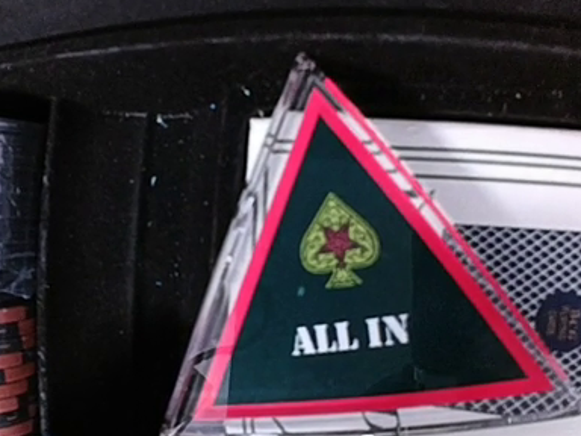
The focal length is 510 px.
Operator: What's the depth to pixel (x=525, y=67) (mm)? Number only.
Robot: 72
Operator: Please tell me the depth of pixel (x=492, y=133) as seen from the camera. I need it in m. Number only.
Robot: 0.078
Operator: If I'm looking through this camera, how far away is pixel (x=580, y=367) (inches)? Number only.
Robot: 2.7
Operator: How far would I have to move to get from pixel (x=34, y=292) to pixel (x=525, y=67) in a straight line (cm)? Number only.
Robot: 10.8
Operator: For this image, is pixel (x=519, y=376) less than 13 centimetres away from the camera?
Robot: yes
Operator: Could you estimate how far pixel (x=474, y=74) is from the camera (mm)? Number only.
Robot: 77
